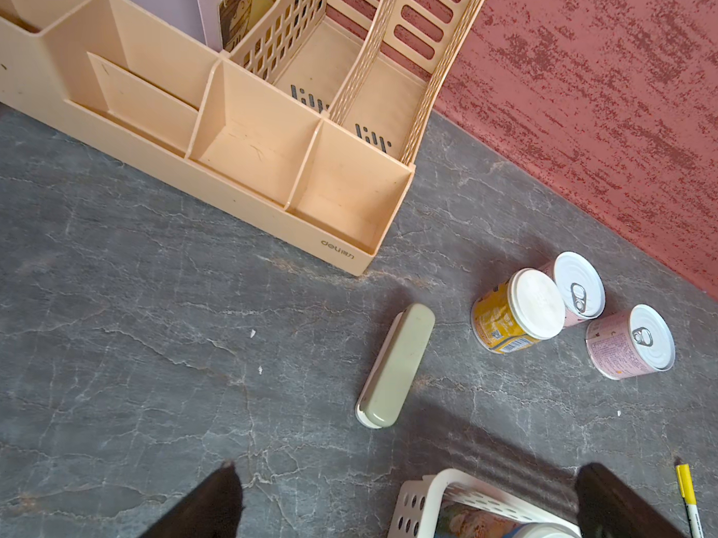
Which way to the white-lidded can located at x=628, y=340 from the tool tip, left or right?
right
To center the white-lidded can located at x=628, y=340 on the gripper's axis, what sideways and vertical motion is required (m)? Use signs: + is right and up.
[0.253, -0.147]
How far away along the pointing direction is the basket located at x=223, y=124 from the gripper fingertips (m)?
0.269
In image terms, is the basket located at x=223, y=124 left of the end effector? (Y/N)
Y
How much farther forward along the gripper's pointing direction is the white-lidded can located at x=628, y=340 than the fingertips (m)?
0.269
